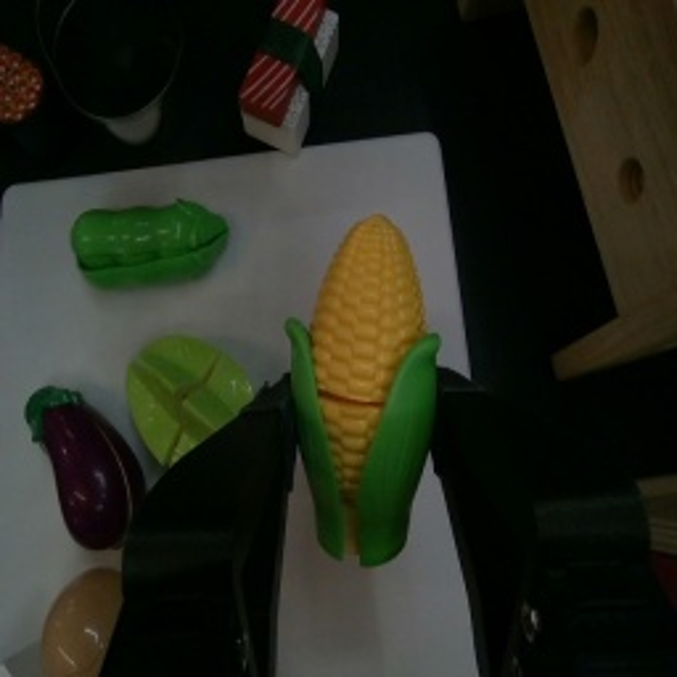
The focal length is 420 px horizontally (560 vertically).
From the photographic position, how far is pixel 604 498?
7.3 cm

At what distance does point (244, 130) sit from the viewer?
0.27 m

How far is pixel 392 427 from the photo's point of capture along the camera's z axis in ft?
0.34

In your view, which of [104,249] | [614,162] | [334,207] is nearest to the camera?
[614,162]

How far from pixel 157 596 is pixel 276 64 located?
22.5 centimetres

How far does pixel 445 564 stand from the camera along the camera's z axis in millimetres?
211

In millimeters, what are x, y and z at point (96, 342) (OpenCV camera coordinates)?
(-140, 3, 236)

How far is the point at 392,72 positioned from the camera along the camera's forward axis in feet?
0.92

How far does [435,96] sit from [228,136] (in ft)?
0.45

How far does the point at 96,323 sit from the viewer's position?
0.24m

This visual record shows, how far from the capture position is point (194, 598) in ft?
0.23

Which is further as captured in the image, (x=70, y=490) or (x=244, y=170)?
(x=244, y=170)

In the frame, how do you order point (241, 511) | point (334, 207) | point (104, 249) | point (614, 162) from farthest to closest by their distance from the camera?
point (334, 207)
point (104, 249)
point (614, 162)
point (241, 511)

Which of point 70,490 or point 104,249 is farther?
point 104,249

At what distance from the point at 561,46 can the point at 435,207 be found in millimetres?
88

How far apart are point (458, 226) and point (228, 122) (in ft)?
0.51

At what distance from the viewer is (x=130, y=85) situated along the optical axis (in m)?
0.27

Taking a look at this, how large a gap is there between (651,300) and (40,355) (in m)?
0.30

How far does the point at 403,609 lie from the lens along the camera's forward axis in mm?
206

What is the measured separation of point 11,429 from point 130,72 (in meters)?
0.18

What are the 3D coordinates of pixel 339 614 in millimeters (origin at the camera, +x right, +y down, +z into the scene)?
(0, 104, 206)

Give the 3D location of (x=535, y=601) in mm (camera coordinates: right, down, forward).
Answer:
(35, 36, 75)

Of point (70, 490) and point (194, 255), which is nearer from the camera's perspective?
point (70, 490)
